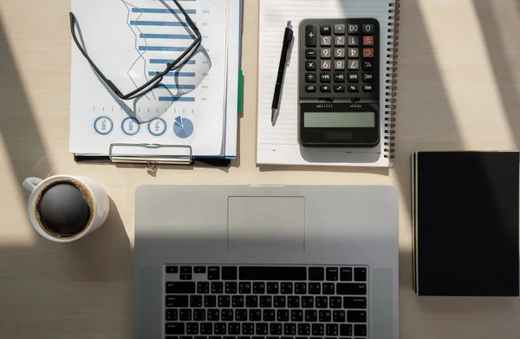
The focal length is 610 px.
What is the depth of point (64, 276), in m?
0.877
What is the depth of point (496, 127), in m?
0.872
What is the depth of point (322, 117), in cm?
86.0
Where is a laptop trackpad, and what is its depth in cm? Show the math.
Position in the image: (266, 224)
Edge pixels: (228, 224), (304, 224)
Span in pixels = 304 - 228 = 76 px
Actual span ~ 10.5 cm
Depth = focal length * actual span / span in pixels = 610 * 10.5 / 76 = 84.3 cm
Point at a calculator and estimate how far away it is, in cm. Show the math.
Position in the image: (339, 82)
Edge pixels: (338, 146), (340, 19)
Span in pixels = sqrt((340 - 338)**2 + (146 - 19)**2) = 127 px
Actual span ~ 17.6 cm
Depth = focal length * actual span / span in pixels = 610 * 17.6 / 127 = 84.5 cm
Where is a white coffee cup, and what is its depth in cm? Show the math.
Position in the image: (87, 192)
Edge pixels: (28, 201), (107, 208)
Span in pixels = sqrt((107 - 28)**2 + (208 - 201)**2) = 79 px
Actual span ~ 10.5 cm
Depth = focal length * actual span / span in pixels = 610 * 10.5 / 79 = 81.1 cm
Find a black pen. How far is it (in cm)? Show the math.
Position in the image: (282, 72)
Edge pixels: (273, 125), (289, 21)
Span in pixels = sqrt((289 - 273)**2 + (125 - 21)**2) = 105 px
Actual span ~ 14.7 cm
Depth = focal length * actual span / span in pixels = 610 * 14.7 / 105 = 85.4 cm
